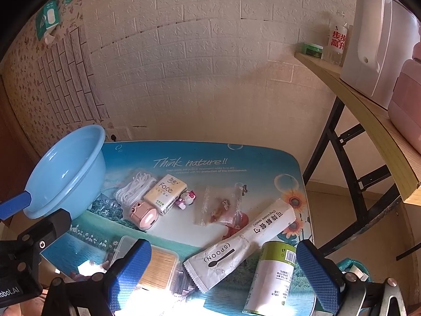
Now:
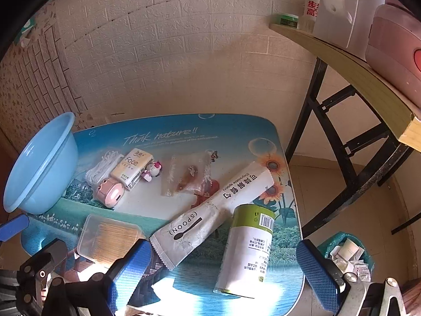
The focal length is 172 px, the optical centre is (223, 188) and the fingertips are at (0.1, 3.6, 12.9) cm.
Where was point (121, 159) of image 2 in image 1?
[154, 184]
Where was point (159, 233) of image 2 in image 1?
[193, 259]
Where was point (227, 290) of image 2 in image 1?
[256, 311]
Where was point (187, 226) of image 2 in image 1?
[221, 256]
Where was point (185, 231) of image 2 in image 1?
[219, 260]
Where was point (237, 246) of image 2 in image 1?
[266, 276]
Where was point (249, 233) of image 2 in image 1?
[276, 266]
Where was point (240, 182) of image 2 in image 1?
[268, 219]
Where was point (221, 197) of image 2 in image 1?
[251, 231]
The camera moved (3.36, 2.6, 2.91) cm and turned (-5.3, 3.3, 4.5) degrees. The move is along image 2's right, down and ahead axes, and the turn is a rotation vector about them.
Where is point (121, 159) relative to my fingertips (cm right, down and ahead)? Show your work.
In image 1: (154, 184)
Lens distortion: too large to triangulate
Depth by eye ≈ 26.2 cm
Right of the camera ≈ -18.0 cm
Down from the camera ≈ -5.1 cm
Offset = (right, down, depth) - fingertips = (-18.0, -5.1, 26.2) - (0.1, 3.6, 12.9) = (-18.1, -8.7, 13.3) cm
Between the fingers? no
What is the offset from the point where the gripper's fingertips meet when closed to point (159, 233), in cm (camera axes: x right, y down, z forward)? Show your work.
In image 1: (193, 259)
Lens distortion: too large to triangulate
Depth by eye ≈ 20.5 cm
Right of the camera ≈ -8.3 cm
Down from the camera ≈ 5.7 cm
Offset = (right, down, depth) - fingertips = (-8.3, 5.7, 20.5) - (0.1, 3.6, 12.9) = (-8.4, 2.1, 7.6) cm
Between the fingers? no
